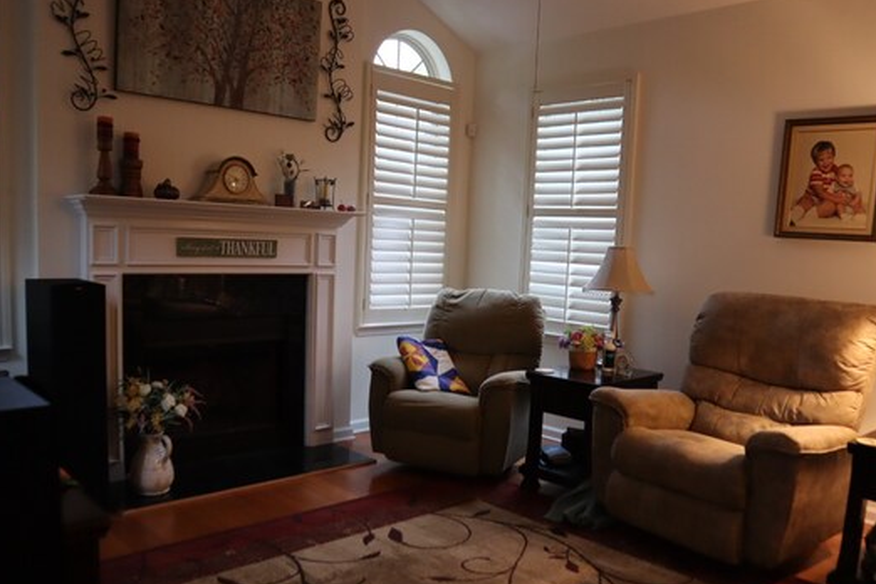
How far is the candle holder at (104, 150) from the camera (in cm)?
350.6
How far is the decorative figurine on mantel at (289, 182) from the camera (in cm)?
419.1
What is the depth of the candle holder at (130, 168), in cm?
358.0
